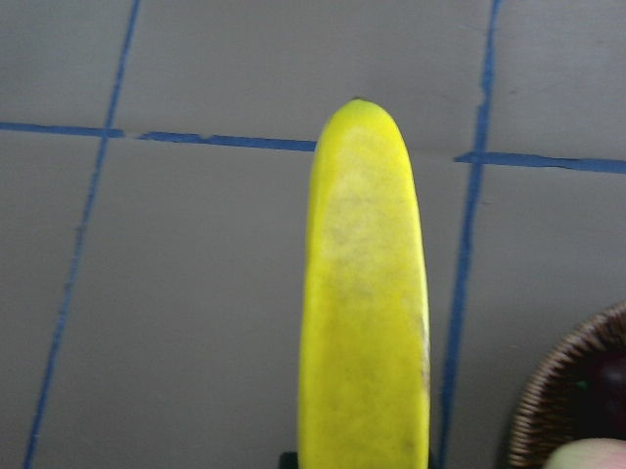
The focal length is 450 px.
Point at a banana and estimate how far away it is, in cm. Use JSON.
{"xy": [364, 403], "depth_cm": 11.1}
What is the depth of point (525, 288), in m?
0.34
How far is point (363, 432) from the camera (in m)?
0.11
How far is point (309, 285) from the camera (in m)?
0.13
